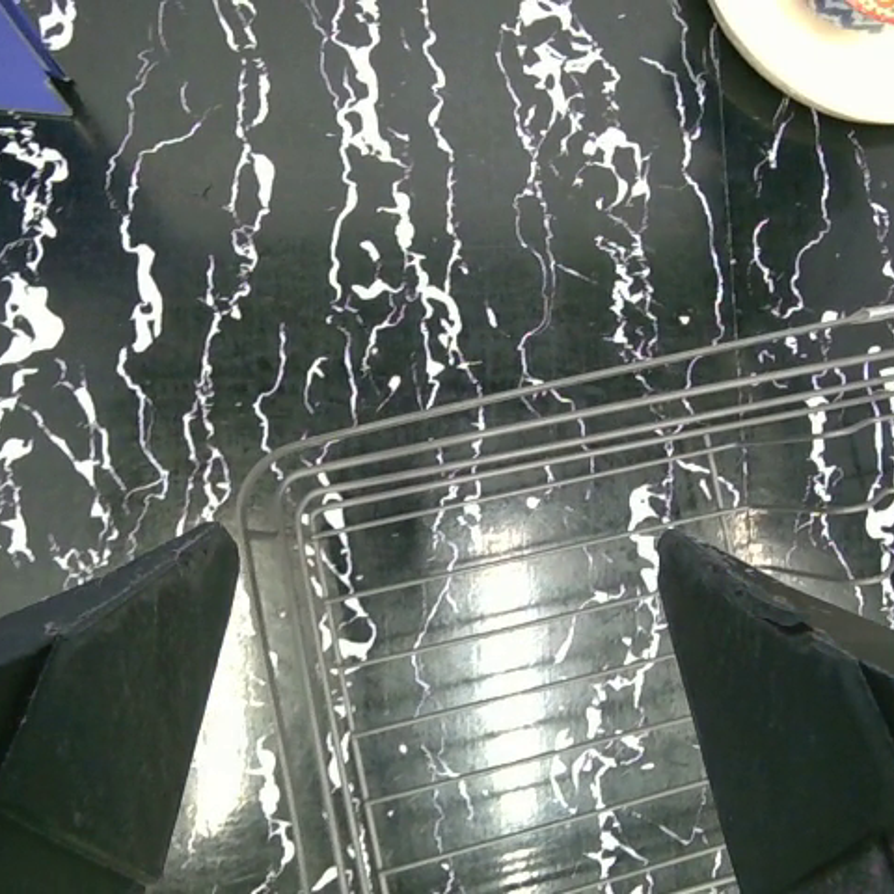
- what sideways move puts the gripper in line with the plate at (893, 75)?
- 0.243 m to the right.
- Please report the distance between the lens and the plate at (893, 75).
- About 0.403 m.
